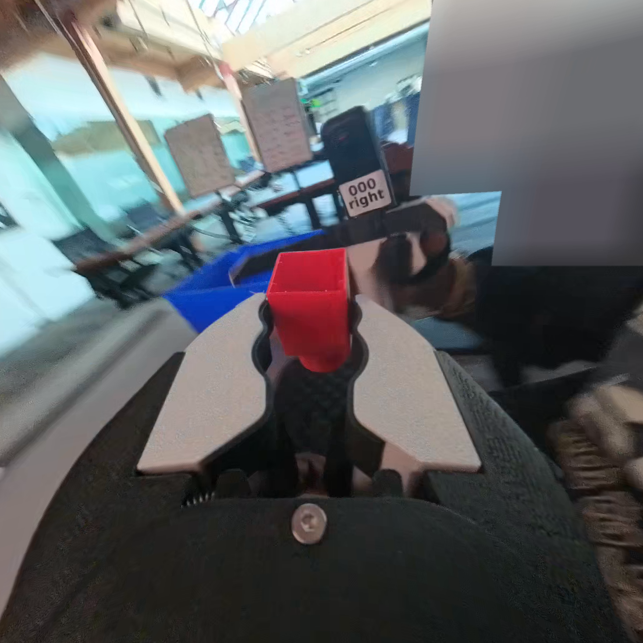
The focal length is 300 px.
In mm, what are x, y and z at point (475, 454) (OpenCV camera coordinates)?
(33, 28, 65)

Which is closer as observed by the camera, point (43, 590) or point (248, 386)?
point (43, 590)

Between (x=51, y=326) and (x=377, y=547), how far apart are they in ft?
17.036

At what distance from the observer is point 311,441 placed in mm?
283

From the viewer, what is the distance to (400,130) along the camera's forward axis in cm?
411.6

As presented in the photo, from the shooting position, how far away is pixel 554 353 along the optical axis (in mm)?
342

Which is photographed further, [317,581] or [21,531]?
[21,531]

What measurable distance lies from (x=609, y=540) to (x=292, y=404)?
0.837 ft

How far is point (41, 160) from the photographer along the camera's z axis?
4.334 m

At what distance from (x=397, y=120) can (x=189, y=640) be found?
5.215 m

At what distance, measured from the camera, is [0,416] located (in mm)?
558

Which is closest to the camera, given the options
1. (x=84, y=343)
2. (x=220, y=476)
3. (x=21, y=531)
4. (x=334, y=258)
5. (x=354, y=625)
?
(x=354, y=625)

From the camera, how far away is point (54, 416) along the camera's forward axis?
49.9 cm

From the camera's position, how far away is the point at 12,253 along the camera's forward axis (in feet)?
12.967

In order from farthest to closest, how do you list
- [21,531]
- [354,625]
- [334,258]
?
1. [21,531]
2. [334,258]
3. [354,625]

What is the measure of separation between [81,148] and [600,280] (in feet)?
21.534

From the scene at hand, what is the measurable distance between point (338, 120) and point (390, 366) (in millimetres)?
226

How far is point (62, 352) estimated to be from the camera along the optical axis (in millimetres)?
2877

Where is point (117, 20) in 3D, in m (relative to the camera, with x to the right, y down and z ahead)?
(-2.529, -3.726, 3.532)

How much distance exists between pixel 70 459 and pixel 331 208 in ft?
6.691

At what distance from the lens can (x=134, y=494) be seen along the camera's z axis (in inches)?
2.22

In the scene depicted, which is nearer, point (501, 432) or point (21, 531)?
point (501, 432)

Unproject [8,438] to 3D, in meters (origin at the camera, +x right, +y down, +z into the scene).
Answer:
(-0.527, 0.195, 0.482)
